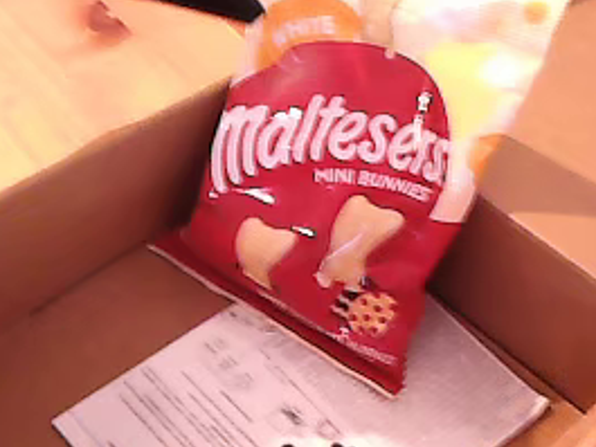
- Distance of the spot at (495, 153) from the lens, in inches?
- I'd say 16.0 inches.
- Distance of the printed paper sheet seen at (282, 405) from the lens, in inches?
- I'd say 15.3 inches.
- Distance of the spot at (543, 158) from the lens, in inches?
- I'd say 16.0 inches.
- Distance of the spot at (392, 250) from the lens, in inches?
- I'd say 14.9 inches.
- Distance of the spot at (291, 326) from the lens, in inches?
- I'd say 16.1 inches.
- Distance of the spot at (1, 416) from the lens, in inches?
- I'd say 14.8 inches.
